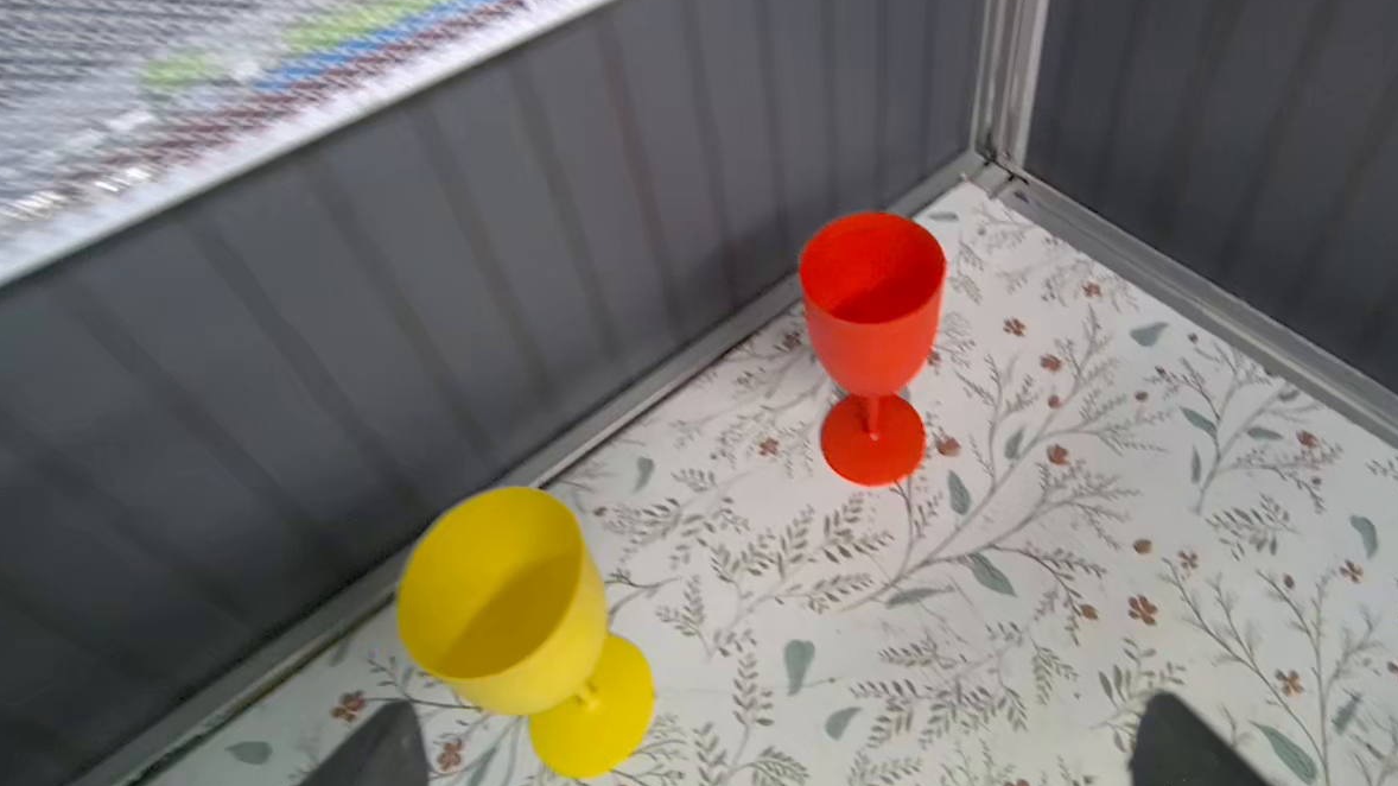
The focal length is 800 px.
(1) Turned a quarter turn clockwise, would the red plastic goblet at (874, 265) sit above the yellow plastic goblet at (502, 606) in the picture?
A. yes B. no
Solution: B
(2) Scanning the photo from top to bottom, do you reach the red plastic goblet at (874, 265) after the yellow plastic goblet at (502, 606)?
A. no B. yes
Solution: A
(3) To drag a selection box from the center of the yellow plastic goblet at (502, 606) to the center of the red plastic goblet at (874, 265) in top-origin pixel coordinates, would the y displacement be positive or negative?
A. negative B. positive
Solution: A
(4) Would a robot that believes the yellow plastic goblet at (502, 606) is further left than the red plastic goblet at (874, 265) in this view be mistaken?
A. yes B. no
Solution: B
